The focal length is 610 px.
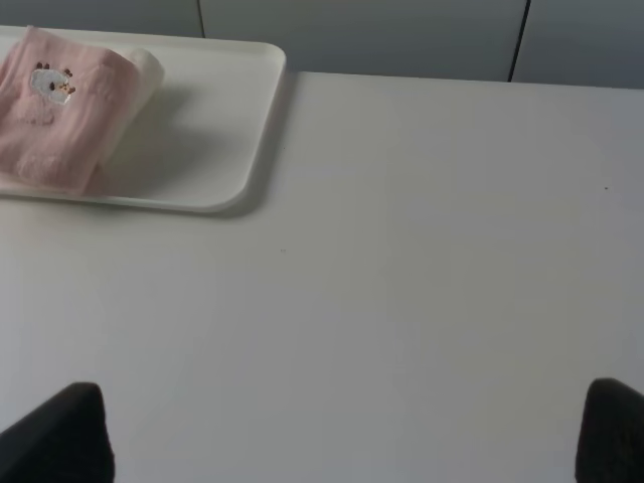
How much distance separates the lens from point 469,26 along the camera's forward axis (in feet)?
2.121

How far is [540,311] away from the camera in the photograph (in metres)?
0.443

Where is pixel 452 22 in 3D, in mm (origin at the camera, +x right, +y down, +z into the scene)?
(134, -232, 647)

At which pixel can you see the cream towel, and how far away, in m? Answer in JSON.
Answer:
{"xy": [144, 67], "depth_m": 0.530}

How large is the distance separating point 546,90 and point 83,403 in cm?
58.7

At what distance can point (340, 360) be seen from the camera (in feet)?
1.362

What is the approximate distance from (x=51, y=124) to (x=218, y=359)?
0.763 feet

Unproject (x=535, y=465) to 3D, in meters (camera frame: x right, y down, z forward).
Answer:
(0.127, 0.133, 0.372)

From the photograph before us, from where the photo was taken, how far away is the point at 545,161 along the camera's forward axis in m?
0.543

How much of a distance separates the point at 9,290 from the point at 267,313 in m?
0.189

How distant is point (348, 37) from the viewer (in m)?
0.680

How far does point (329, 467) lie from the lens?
1.202 feet

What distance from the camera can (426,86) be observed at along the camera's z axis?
61.2cm

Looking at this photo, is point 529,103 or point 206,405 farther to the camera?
point 529,103

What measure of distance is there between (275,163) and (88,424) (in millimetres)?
433

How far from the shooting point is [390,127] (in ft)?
1.876

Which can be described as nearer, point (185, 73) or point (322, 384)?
point (322, 384)
